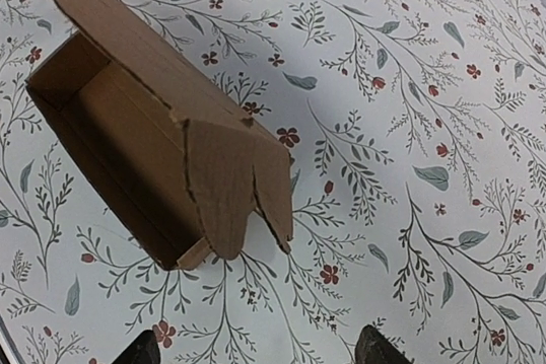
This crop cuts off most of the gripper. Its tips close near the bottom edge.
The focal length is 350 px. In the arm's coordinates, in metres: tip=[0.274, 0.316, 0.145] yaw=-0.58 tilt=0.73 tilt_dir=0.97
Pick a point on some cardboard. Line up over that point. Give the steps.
Cardboard: pixel (142, 120)
Spot straight below the gripper: (254, 304)
Gap right in the picture: about -0.082 m
Gap up in the picture: about 0.135 m
Picture right, in the arm's axes = (cos(yaw), sin(yaw)) = (cos(-0.58), sin(-0.58)) = (0.836, -0.548)
Picture up, in the arm's axes = (-sin(yaw), cos(yaw)) = (0.548, 0.836)
Move = gap right * picture right + gap up * picture up = -0.082 * (0.836, -0.548) + 0.135 * (0.548, 0.836) = (0.005, 0.158) m
Goal = tip + move = (0.274, 0.316) + (0.005, 0.158) = (0.279, 0.474) m
Length of the move = sqrt(0.005^2 + 0.158^2) = 0.158 m
Already lined up (within 0.02 m)? 0.158 >= 0.02, so no
